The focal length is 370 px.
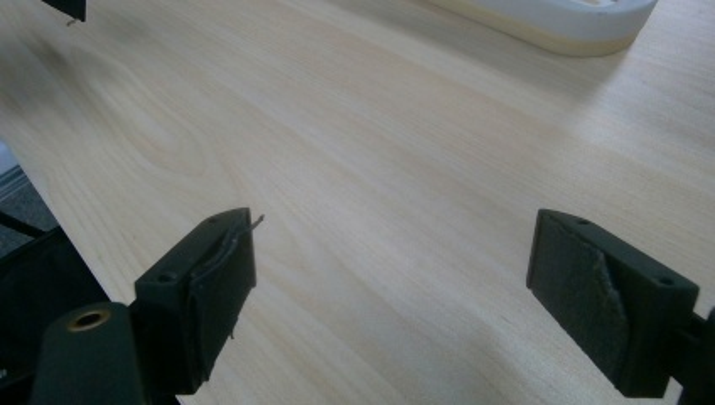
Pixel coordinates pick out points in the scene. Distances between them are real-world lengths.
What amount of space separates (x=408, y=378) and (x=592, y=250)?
2.91 inches

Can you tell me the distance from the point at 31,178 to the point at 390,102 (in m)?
0.194

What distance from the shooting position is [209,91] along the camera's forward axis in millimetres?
213

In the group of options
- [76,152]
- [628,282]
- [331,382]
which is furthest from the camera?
[76,152]

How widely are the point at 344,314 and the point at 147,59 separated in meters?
0.214

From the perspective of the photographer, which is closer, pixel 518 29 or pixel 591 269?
pixel 591 269

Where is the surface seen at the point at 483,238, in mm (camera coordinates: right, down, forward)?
(50, 15, 146)

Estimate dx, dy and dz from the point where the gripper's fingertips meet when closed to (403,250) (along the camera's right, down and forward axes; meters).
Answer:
(0.010, 0.013, 0.034)

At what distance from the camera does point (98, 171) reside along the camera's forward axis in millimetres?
189

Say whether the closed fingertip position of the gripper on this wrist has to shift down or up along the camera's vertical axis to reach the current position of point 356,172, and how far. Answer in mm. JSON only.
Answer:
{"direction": "up", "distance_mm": 20}

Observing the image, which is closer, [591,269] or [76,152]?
[591,269]

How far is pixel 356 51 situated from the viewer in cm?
21.9

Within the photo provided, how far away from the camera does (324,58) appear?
21.9 centimetres

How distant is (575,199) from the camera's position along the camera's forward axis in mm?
151

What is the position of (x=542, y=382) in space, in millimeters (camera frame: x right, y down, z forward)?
(59, 58, 117)

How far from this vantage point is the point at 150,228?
166 millimetres

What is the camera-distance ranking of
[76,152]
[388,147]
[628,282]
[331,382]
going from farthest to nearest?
[76,152]
[388,147]
[331,382]
[628,282]

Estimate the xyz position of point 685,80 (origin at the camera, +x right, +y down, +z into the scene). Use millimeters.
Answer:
(163, -60, 180)

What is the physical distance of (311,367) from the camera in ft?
0.416

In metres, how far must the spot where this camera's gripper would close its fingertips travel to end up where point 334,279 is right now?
0.043

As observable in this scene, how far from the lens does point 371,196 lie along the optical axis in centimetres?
16.2

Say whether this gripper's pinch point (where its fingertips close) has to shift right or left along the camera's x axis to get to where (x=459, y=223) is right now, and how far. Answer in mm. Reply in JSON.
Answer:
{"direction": "right", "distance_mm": 33}

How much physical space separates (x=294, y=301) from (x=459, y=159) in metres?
0.096

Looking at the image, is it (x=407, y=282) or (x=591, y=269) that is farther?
(x=407, y=282)

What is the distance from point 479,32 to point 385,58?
0.194 feet

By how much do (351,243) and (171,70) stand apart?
0.170 m

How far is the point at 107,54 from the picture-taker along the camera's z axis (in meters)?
0.246
